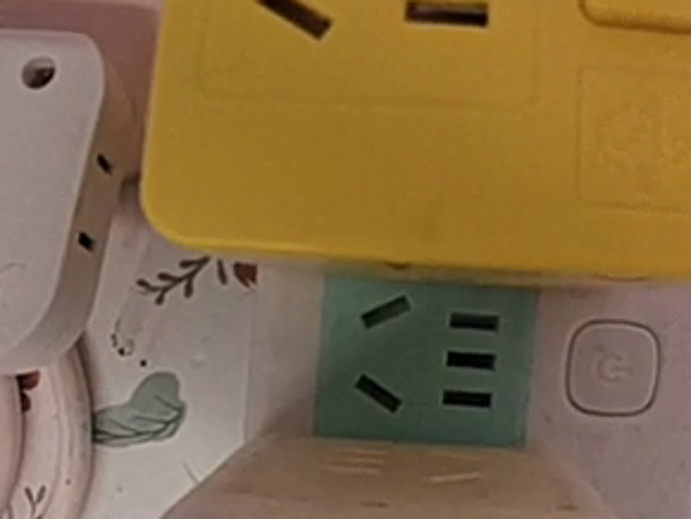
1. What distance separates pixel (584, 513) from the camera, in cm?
8.5 cm from the camera.
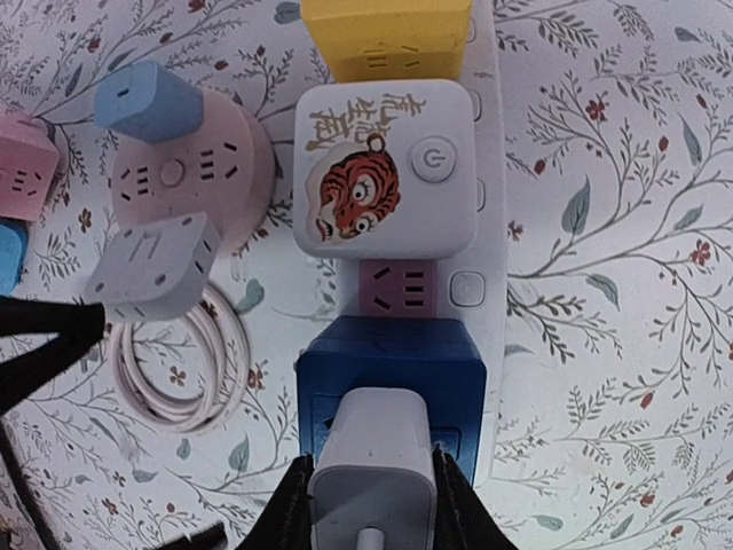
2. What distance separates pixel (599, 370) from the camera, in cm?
18.9 cm from the camera.
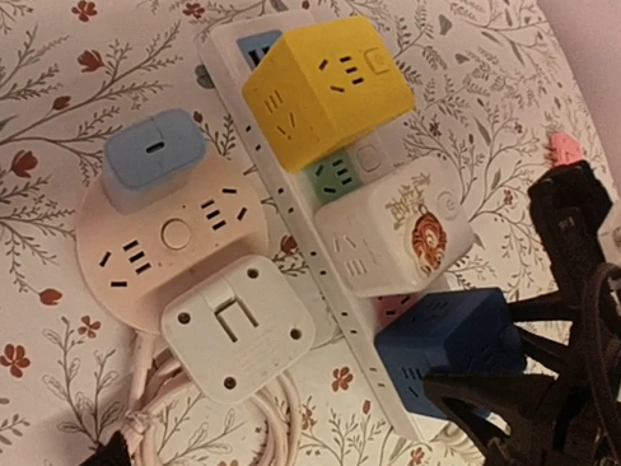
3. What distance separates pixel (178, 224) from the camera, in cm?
20.9 cm from the camera.
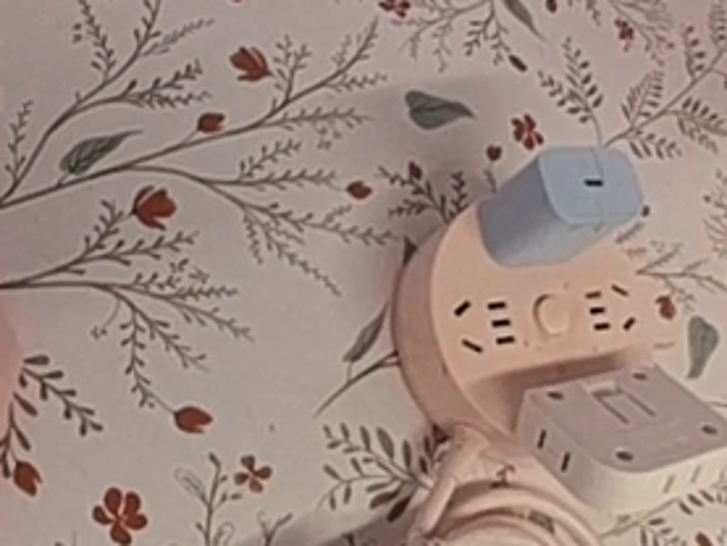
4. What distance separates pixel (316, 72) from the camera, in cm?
35.1 cm from the camera.
